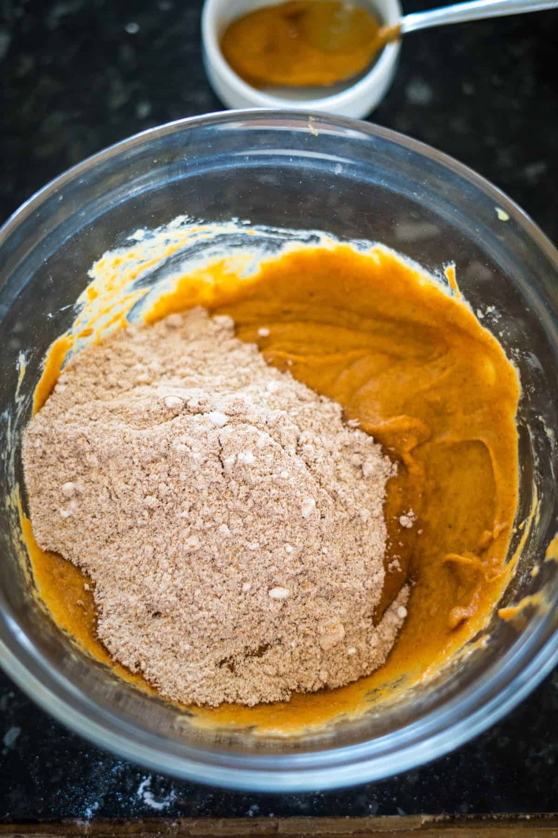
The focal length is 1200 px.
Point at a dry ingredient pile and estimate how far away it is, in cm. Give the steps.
Position in the image: (214, 513)
Edges: (83, 348), (348, 680)
Span in the image = sqrt((348 - 83)^2 + (680 - 348)^2) = 425 px
Actual span ≈ 15.0 cm
Depth = focal length * actual span / span in the image = 1200 * 15.0 / 425 = 42.4 cm
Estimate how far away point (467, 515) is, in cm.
44.7
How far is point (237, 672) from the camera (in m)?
0.42
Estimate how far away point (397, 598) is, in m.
0.44
